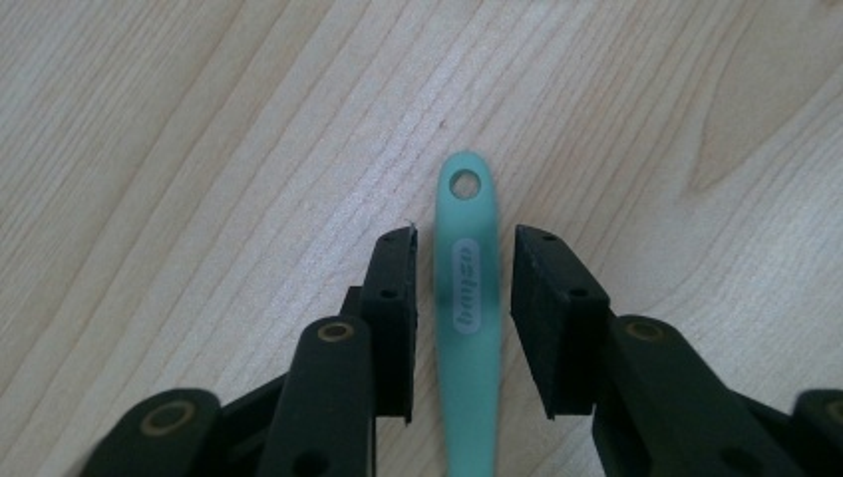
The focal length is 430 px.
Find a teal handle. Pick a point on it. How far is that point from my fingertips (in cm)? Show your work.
Where the fingertips would meet: at (458, 267), depth ≈ 11.4 cm
Teal handle: at (466, 267), depth ≈ 11.5 cm
Ahead = object depth − fingertip depth = 11.5 − 11.4 = 0.1 cm
Right of the fingertips ≈ 0.2 cm
Down from the fingertips ≈ 0.0 cm
Total distance = √(ahead² + right² + down²) = √(0.1² + 0.2² + 0.0²) = 0.2 cm
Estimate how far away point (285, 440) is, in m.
0.051
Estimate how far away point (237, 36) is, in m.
0.121
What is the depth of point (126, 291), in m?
0.128
